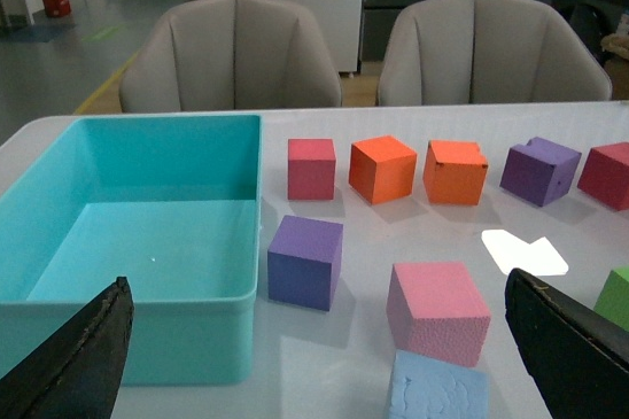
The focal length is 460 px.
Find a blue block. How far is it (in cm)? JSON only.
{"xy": [437, 397], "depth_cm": 27.8}
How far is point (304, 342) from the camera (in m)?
0.392
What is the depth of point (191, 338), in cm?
31.6
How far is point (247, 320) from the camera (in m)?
0.314
